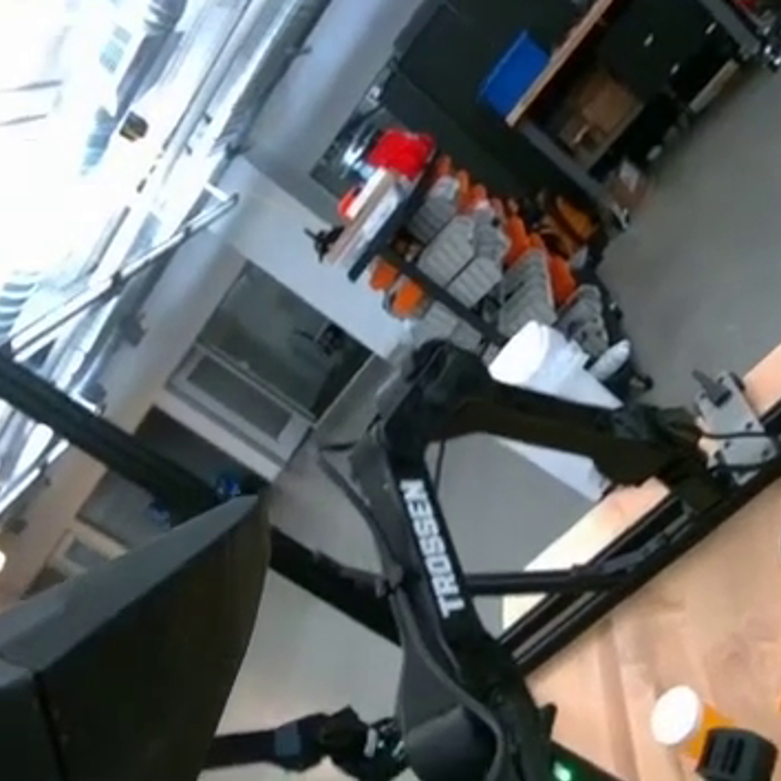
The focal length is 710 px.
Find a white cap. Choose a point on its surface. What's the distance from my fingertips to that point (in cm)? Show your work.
Where the fingertips would meet: at (523, 523), depth ≈ 10.9 cm
White cap: at (676, 720), depth ≈ 54.0 cm
Forward = object depth - fingertip depth = 54.0 - 10.9 = 43.1 cm
Right of the fingertips ≈ 15.9 cm
Down from the fingertips ≈ 22.5 cm
Distance = √(forward² + right² + down²) = √(43.1² + 15.9² + 22.5²) = 51.2 cm
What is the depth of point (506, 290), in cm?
312.7
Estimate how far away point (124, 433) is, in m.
0.75
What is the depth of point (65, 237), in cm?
441.6
